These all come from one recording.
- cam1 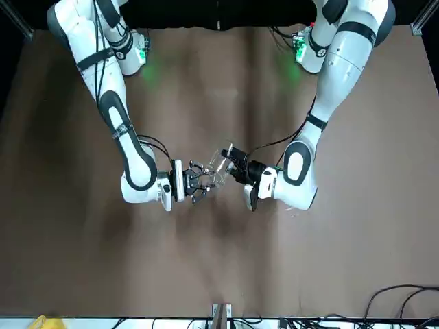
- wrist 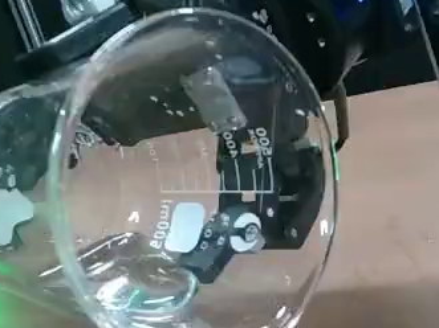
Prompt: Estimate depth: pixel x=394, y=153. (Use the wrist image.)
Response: ~80.3 centimeters

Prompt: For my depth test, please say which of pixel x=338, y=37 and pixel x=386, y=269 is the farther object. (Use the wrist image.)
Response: pixel x=386, y=269

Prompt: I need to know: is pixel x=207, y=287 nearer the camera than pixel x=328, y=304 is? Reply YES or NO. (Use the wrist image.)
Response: YES

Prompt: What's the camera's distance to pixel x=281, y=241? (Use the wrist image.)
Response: ~26.1 centimeters

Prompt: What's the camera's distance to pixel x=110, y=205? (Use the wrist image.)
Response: ~26.4 centimeters

